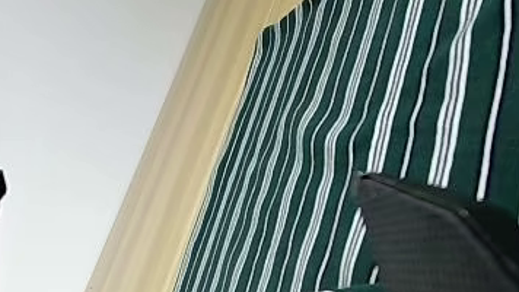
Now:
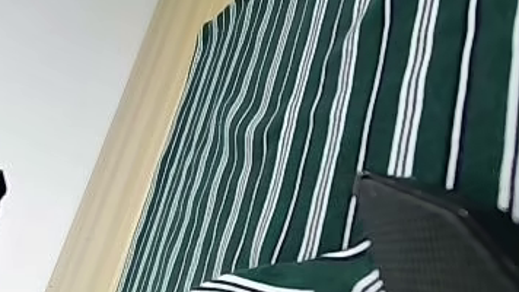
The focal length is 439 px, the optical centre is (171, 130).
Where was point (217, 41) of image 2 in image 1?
[281, 45]
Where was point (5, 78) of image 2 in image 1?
[52, 78]
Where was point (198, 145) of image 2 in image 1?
[263, 152]
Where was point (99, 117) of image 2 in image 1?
[143, 120]
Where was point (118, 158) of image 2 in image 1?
[164, 162]
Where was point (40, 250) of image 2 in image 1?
[80, 251]
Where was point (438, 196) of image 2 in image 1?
on the gripper
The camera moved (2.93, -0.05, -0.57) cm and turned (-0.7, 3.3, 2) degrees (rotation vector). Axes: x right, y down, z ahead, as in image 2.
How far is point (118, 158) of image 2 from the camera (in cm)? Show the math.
In image 1: (164, 162)
Lens distortion: small
Without the rotation = (164, 162) rotated by (0.7, -3.3, -2) degrees = (140, 157)
Disparity in x = 140 − 118 = 22 px
Pixels from centre = 140 − 171 = -31 px
Depth = (focal length × move right − pixels from centre × move ahead) / disparity = (439 × 2.93 − (-31) × (-0.57)) / 22 = (1286.27 − 17.67) / 22 = 1268.6 / 22 = 57.7 cm
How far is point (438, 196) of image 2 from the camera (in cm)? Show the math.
In image 1: it moves with the camera, so can't triangulate
Estimated depth ≈ 7.2 cm
